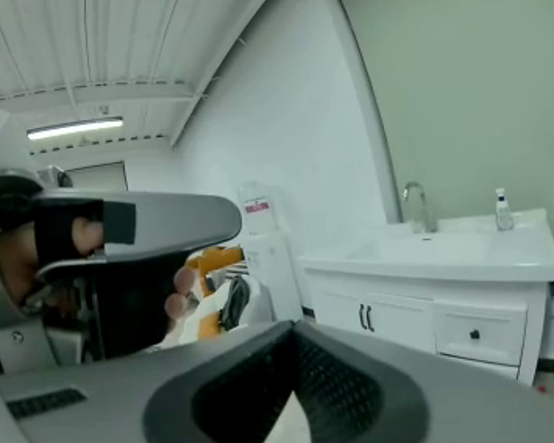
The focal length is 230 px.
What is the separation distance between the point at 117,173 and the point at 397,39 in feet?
13.736

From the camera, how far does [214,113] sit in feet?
8.322

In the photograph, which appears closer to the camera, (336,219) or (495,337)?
(495,337)

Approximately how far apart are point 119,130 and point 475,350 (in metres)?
4.409

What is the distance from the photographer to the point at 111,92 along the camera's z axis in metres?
2.050

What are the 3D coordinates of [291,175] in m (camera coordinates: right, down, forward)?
(0.101, -0.343, 1.726)

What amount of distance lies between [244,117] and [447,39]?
1700 millimetres

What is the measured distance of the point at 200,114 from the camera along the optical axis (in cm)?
286.9

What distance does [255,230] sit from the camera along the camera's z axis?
1.900 m

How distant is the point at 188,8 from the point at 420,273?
2.345 metres

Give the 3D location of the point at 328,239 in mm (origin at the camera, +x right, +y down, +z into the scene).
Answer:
(347, 124, 1565)

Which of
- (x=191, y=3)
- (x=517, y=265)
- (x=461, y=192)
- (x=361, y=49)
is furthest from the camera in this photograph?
(x=191, y=3)

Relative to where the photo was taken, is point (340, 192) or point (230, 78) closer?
point (340, 192)

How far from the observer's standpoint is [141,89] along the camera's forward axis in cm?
221.2

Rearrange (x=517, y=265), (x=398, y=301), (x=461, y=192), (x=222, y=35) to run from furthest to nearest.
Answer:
(x=222, y=35)
(x=461, y=192)
(x=398, y=301)
(x=517, y=265)

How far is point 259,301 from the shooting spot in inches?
64.52

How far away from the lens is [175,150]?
4015mm

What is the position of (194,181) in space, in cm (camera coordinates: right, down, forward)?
(-127.0, -60.0, 352.2)

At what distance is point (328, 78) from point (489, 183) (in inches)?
41.62

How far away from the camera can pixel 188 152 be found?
11.572 feet

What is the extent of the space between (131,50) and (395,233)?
2.614m

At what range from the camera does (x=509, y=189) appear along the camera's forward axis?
761 mm

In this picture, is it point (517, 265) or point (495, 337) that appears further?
point (495, 337)
